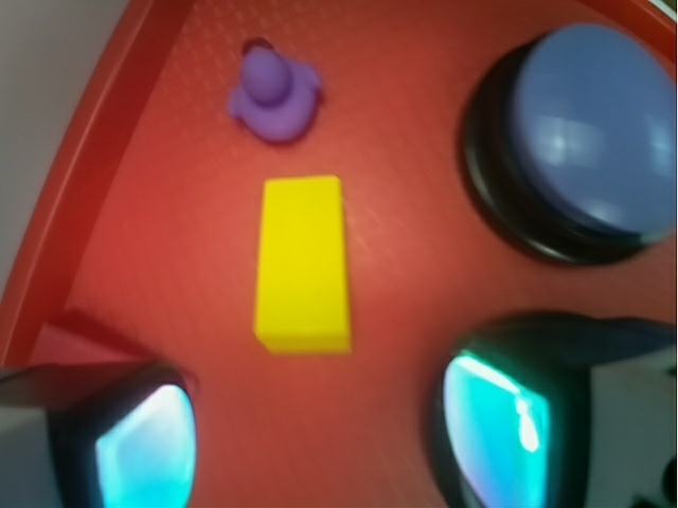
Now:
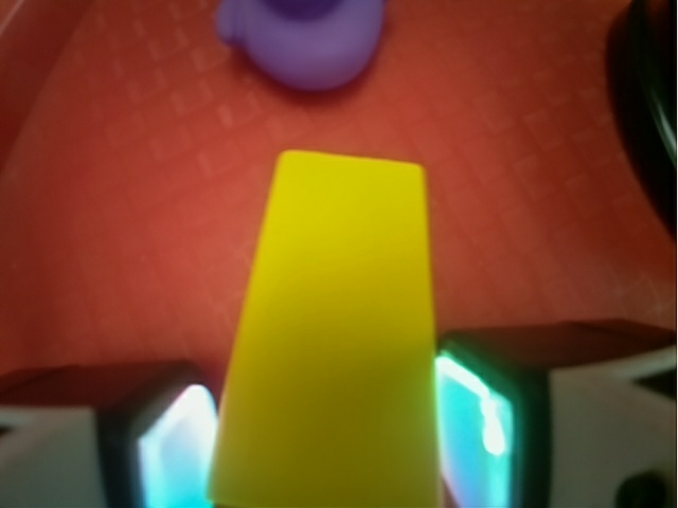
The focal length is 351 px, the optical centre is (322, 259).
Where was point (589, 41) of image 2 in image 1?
[454, 98]
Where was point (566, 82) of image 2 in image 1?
[430, 128]
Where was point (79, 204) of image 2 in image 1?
[159, 195]
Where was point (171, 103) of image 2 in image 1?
[205, 142]
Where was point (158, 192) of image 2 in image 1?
[199, 190]
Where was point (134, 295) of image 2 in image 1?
[186, 242]
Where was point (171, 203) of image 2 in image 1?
[205, 196]
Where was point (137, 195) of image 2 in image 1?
[188, 191]
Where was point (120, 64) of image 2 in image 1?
[178, 118]
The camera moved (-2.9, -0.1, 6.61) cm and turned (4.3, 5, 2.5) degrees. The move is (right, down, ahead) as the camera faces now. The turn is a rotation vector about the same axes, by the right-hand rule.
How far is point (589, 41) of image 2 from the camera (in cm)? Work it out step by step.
Match in image 1: (454, 98)
Lens distortion: too large to triangulate
Depth by eye ≈ 7.9 cm
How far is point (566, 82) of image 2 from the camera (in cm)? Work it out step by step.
Match in image 1: (430, 128)
Lens distortion: too large to triangulate
Depth by eye ≈ 7.7 cm
